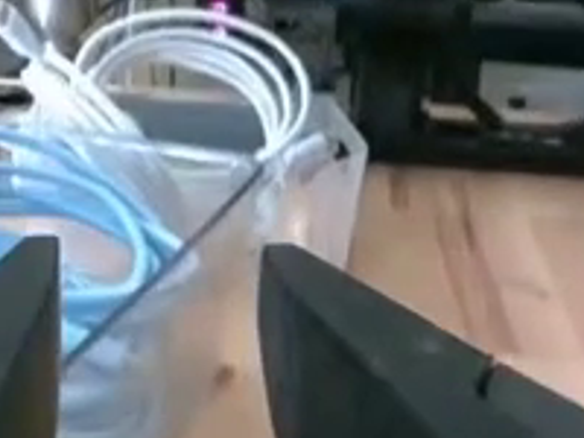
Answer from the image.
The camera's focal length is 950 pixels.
range the spot at (325, 235) to the spot at (477, 419) (meters) ... 0.435
range the spot at (51, 173) to the spot at (24, 340) (meters) ... 0.359
range the spot at (308, 313) to the spot at (404, 436) (meters) ... 0.020
camera-to-spot at (51, 173) distance (meters) ... 0.426
sensor-to-spot at (404, 436) distance (meters) ... 0.075
the spot at (24, 340)-the spot at (325, 235) closer to camera ... spot at (24, 340)
camera proximity the spot at (381, 80) vs the spot at (308, 313) ... spot at (308, 313)
distance from camera to the spot at (477, 419) (meters) ... 0.072
